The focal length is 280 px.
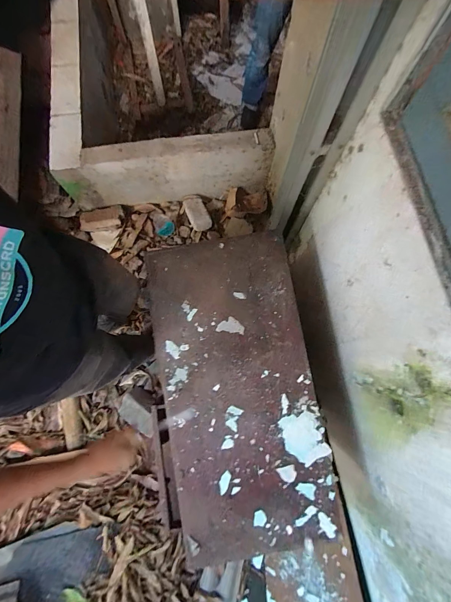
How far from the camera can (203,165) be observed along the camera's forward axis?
135.8cm

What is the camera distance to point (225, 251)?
870 millimetres

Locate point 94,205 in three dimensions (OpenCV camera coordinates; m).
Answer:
(-0.720, -0.525, 1.527)

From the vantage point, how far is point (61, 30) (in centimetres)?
145.5

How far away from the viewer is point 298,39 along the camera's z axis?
0.842 m

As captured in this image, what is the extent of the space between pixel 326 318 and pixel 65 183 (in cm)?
133.7

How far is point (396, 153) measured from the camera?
54.3 centimetres

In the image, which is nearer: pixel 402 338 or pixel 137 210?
pixel 402 338

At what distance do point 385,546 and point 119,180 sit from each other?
1.828m

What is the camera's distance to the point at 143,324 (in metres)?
1.410

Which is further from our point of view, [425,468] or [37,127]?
[37,127]

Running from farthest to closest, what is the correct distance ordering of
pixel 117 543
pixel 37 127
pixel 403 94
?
1. pixel 37 127
2. pixel 117 543
3. pixel 403 94

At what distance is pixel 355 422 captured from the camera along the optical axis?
0.928 m

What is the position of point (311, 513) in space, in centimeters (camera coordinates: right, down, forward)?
(23.6, 57.9, 78.5)

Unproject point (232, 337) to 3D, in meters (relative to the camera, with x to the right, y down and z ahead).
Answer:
(0.021, 0.107, 0.843)

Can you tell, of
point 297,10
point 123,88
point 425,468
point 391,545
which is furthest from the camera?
point 123,88

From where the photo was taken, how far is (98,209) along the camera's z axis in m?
1.546

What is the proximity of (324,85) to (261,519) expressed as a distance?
3.683ft

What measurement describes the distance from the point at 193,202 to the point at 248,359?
1.072m

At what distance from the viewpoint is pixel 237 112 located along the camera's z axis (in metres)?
2.034

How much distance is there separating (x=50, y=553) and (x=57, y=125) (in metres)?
1.884

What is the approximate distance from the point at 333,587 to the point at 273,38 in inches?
98.82

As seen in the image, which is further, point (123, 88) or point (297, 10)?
point (123, 88)
